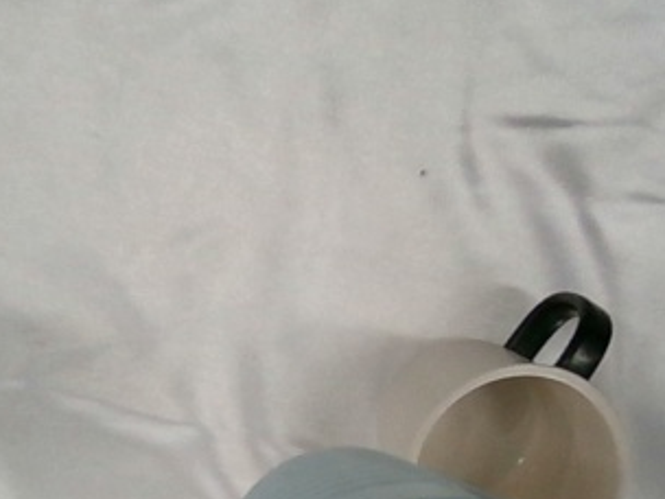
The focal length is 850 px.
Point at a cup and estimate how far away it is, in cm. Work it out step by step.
Location: (512, 425)
Opposite edges: (425, 349), (620, 433)
Size in the image = sqrt((620 - 425)**2 + (433 - 349)**2) = 212 px
True size ~ 9.9 cm
Depth = focal length * true size / size in the image = 850 * 9.9 / 212 = 39.7 cm
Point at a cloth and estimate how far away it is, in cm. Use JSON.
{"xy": [27, 171], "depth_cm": 39.8}
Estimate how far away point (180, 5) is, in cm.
38.8
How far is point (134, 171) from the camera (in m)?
0.40
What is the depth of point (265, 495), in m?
0.20
